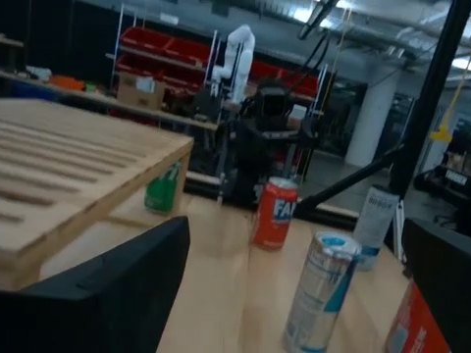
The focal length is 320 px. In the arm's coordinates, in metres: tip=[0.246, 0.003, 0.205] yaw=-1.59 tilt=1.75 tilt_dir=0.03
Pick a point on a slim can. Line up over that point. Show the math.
Slim can: pixel (334, 253)
Going straight down, the gripper lands: below the picture
Error right in the picture ≈ 0.071 m
Error up in the picture ≈ 0.197 m
Picture right, in the arm's axes = (cos(yaw), sin(yaw)) = (cos(-1.59), sin(-1.59)) = (-0.019, -1.000)
Picture up, in the arm's axes = (-sin(yaw), cos(yaw)) = (1.000, -0.019)
Move = error right × picture right + error up × picture up = 0.071 × (-0.019, -1.000) + 0.197 × (1.000, -0.019) = (0.196, -0.075) m
New position = tip + move = (0.246, 0.003) + (0.196, -0.075) = (0.442, -0.072) m
Length of the move = √(0.196² + (-0.075)²) = 0.210 m
Lined up before moving (within 0.02 m)? 0.210 ≥ 0.02, so no
